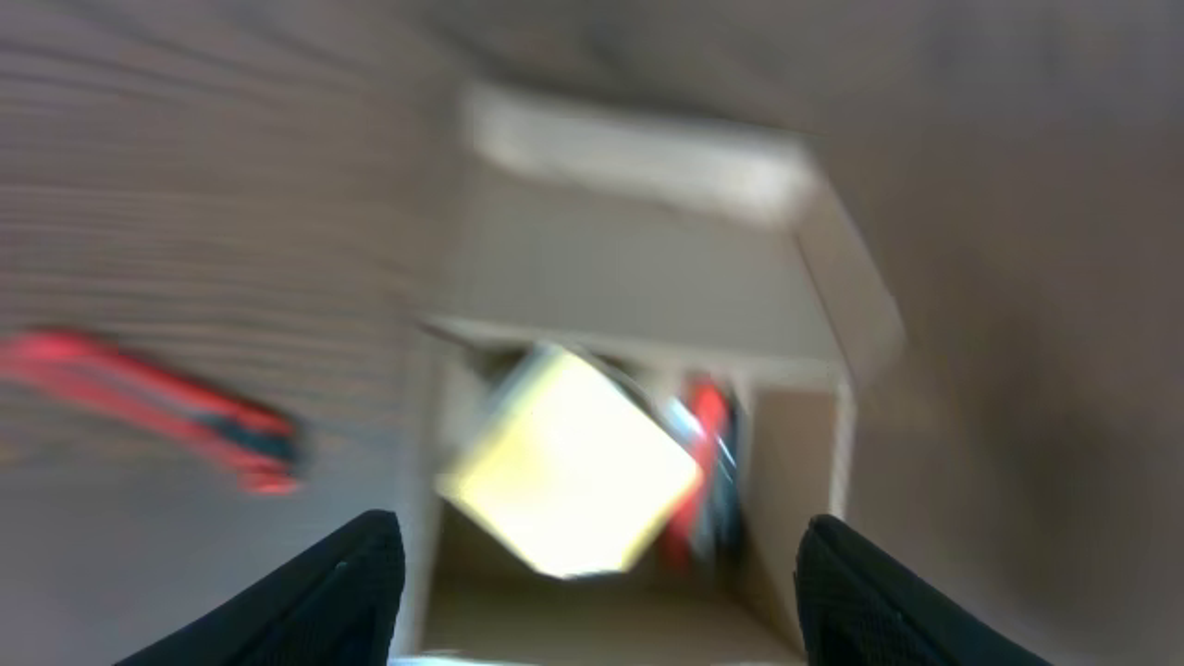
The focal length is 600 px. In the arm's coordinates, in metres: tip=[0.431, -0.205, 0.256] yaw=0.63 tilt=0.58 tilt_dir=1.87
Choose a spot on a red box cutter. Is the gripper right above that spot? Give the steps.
Red box cutter: pixel (60, 359)
Where the gripper would land: (513, 447)
Offset right in the picture ≈ -0.230 m
Offset up in the picture ≈ 0.038 m
Picture right, in the arm's axes = (cos(yaw), sin(yaw)) = (cos(0.63), sin(0.63)) = (0.808, 0.589)
Picture up, in the arm's axes = (-sin(yaw), cos(yaw)) = (-0.589, 0.808)
Move = offset right × picture right + offset up × picture up = -0.230 × (0.808, 0.589) + 0.038 × (-0.589, 0.808) = (-0.208, -0.105) m
Target = tip + move = (0.431, -0.205) + (-0.208, -0.105) = (0.223, -0.310) m
Length of the move = √((-0.208)² + (-0.105)²) = 0.233 m
Lined up (within 0.02 m)? 0.233 ≥ 0.02, so no
